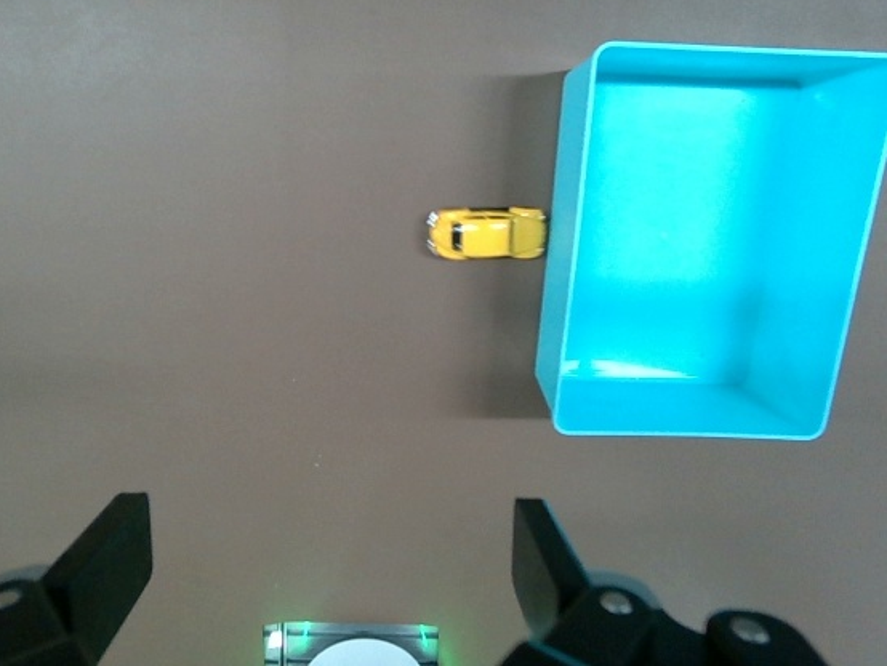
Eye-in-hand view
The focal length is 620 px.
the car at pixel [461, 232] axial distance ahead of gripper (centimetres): 41
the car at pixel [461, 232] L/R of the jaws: right
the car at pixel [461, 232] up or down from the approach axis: up
